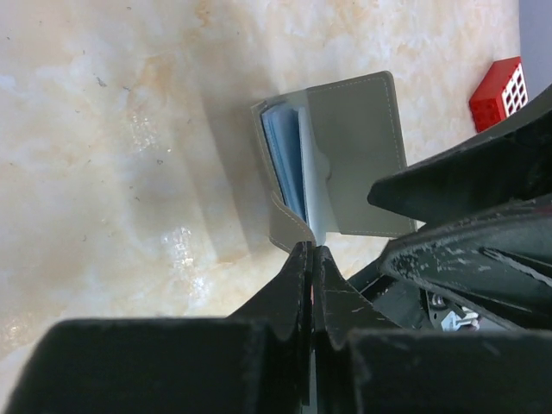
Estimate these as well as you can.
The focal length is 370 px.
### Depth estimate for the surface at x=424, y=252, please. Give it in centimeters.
about 12.4 centimeters

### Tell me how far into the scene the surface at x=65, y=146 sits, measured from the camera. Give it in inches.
about 7.0 inches

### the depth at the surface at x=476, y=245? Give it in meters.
about 0.120 meters

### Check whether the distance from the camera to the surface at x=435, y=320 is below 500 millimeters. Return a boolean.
true

